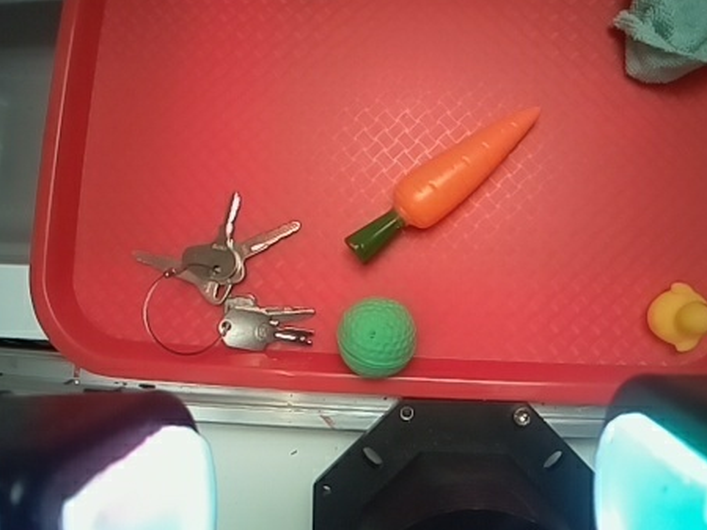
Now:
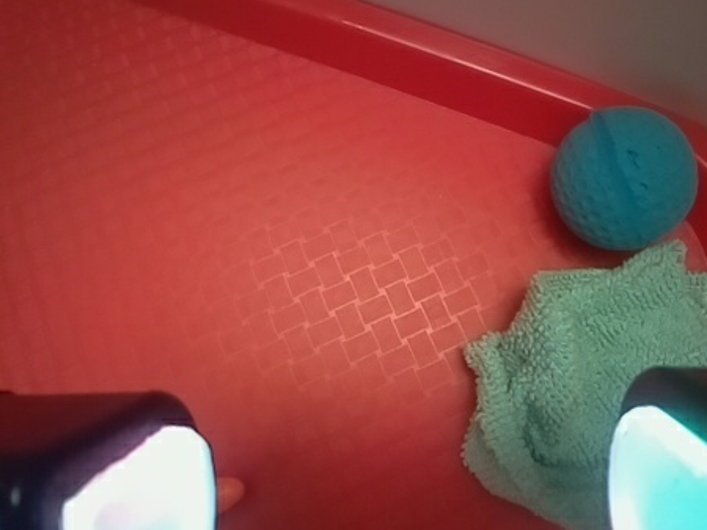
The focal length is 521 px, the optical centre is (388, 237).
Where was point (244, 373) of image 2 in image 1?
[508, 71]
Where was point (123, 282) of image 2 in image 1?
[430, 49]
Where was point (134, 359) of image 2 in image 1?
[452, 82]
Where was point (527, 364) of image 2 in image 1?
[648, 7]
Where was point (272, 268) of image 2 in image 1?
[501, 19]
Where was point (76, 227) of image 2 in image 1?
[392, 31]
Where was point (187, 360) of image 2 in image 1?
[478, 74]
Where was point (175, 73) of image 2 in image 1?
out of view
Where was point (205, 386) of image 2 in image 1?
[492, 83]
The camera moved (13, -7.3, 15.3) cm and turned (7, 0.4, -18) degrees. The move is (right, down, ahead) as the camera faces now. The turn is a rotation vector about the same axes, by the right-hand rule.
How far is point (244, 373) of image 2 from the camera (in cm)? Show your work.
In image 1: (508, 71)
Lens distortion: small
Corrected for the turn = (508, 71) rotated by (-7, -0.4, 18) degrees = (536, 181)
Parallax in x = 536 − 244 = 292 px
Pixels from centre = 536 − 388 = 148 px
Depth = (focal length × move right − pixels from centre × move ahead) ÷ parallax = (521 × 13 − 148 × 15.3) ÷ 292 = (6773 − 2264.4) ÷ 292 = 4508.6 ÷ 292 = 15.4 cm
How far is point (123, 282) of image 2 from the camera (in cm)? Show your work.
In image 1: (430, 49)
Lens distortion: small
Corrected for the turn = (430, 49) rotated by (-7, -0.4, 18) degrees = (469, 138)
Parallax in x = 469 − 123 = 346 px
Pixels from centre = 469 − 388 = 81 px
Depth = (focal length × move right − pixels from centre × move ahead) ÷ parallax = (521 × 13 − 81 × 15.3) ÷ 346 = (6773 − 1239.3) ÷ 346 = 5533.7 ÷ 346 = 16.0 cm
